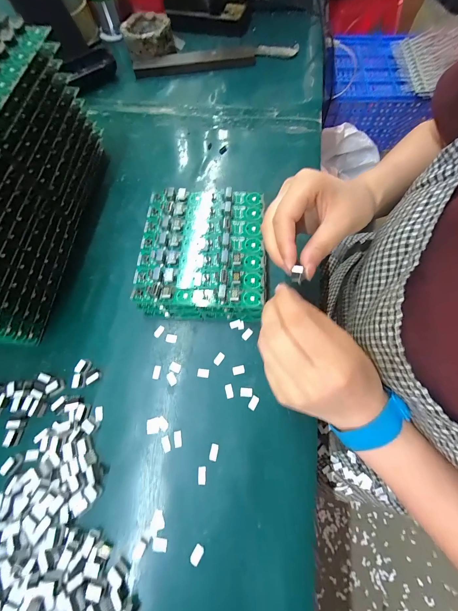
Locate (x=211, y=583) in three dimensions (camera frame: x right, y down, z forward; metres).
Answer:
(-0.014, 0.217, 0.218)

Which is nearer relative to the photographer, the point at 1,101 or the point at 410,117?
the point at 1,101

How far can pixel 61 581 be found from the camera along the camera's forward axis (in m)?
0.214

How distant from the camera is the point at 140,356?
280 millimetres

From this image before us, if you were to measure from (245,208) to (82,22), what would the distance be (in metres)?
0.507

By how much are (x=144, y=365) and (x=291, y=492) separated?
17.5 cm

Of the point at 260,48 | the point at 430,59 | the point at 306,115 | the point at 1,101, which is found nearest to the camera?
the point at 1,101

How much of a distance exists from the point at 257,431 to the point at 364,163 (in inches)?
39.39

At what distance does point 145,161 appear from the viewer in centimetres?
37.1

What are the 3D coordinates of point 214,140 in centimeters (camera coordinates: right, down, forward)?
(-2.2, -24.9, 37.9)

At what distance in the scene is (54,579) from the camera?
0.695ft

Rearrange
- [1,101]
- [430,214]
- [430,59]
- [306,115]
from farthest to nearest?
[430,59] → [306,115] → [1,101] → [430,214]

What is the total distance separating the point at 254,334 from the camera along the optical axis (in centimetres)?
28.2

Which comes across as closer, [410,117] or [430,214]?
[430,214]

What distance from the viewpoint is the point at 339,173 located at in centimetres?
89.3

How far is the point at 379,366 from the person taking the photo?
203 millimetres

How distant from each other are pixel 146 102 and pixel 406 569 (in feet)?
4.143

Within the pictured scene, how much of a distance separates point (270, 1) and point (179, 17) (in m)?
0.200

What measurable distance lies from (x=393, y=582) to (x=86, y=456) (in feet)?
3.202

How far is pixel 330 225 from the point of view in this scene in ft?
0.674

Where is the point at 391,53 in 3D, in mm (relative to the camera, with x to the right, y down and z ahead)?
(581, -901, 880)

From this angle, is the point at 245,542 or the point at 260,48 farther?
the point at 260,48

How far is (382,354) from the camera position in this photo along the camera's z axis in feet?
0.643
